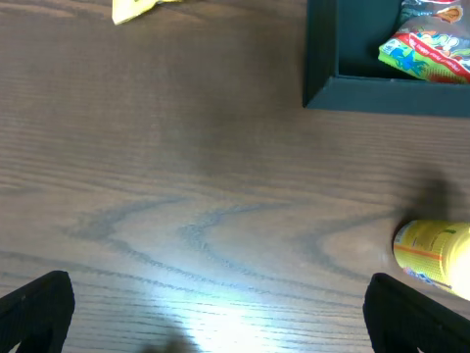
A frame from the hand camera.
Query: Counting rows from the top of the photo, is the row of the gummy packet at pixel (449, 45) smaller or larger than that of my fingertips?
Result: The row number is smaller for the gummy packet at pixel (449, 45).
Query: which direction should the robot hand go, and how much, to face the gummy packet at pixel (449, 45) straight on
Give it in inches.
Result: That's 7.9 inches to the right and 2.2 inches up.
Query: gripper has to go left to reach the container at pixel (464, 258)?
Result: No.
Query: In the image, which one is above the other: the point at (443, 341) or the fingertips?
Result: The fingertips appear above the point at (443, 341) in the image.
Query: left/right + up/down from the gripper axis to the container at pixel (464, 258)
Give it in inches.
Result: To line the gripper up with the container at pixel (464, 258) in its own frame, it should move 6.7 inches to the right and 2.8 inches down.
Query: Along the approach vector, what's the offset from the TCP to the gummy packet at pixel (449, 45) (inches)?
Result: 8.6 inches along the approach axis.
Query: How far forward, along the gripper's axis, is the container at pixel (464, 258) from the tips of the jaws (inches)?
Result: I'd say 3.8 inches.
